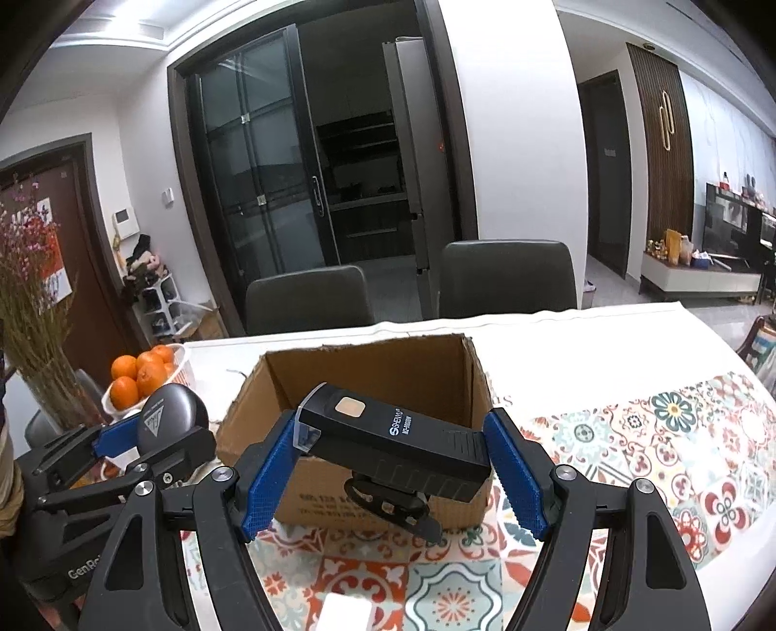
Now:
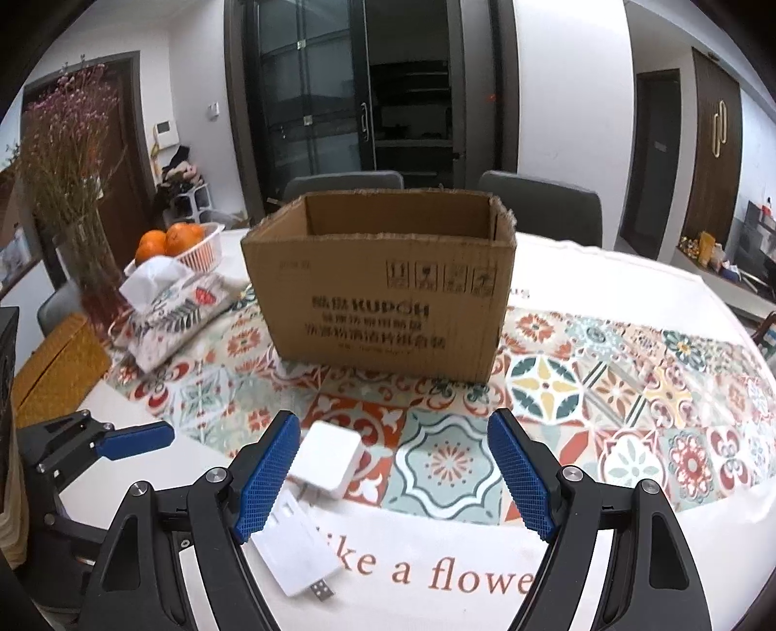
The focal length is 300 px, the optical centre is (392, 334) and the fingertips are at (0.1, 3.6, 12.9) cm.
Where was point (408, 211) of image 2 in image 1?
[380, 361]
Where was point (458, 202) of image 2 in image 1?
[431, 348]
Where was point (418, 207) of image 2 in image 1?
[391, 357]
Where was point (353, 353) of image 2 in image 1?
[347, 523]
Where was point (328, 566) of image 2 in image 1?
out of view
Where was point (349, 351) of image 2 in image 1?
[343, 522]
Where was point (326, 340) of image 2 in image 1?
[320, 516]
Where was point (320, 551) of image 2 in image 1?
out of view
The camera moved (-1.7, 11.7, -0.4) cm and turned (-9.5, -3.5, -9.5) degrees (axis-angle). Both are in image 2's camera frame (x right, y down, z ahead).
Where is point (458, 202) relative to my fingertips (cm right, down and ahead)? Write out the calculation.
Match in image 1: (431, 348)
Lens distortion: too large to triangulate
Estimated depth ≈ 30.6 cm
Right of the camera ≈ 7.4 cm
Down from the camera ≈ -14.8 cm
From the fingertips = (right, down, depth) - fingertips = (7.4, -14.8, 30.6) - (0.1, 3.6, 12.9) = (7.3, -18.4, 17.7) cm
Would closing now pinch that exact spot? no
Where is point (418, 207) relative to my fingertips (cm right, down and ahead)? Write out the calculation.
Match in image 1: (391, 357)
Lens distortion: too large to triangulate
Estimated depth ≈ 31.9 cm
Right of the camera ≈ 3.0 cm
Down from the camera ≈ -14.5 cm
From the fingertips = (right, down, depth) - fingertips = (3.0, -14.5, 31.9) - (0.1, 3.6, 12.9) = (2.9, -18.1, 19.0) cm
Would closing now pinch that exact spot? no
